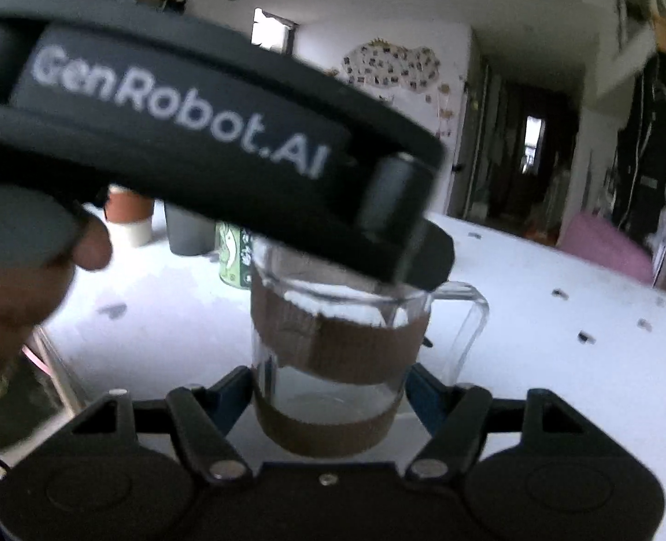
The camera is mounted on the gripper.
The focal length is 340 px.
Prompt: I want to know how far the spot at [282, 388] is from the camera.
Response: 10.4 cm

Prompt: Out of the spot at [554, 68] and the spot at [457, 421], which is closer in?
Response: the spot at [457, 421]

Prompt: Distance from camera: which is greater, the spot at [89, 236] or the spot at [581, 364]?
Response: the spot at [581, 364]

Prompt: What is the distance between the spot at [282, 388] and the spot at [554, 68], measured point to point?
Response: 371.7 cm

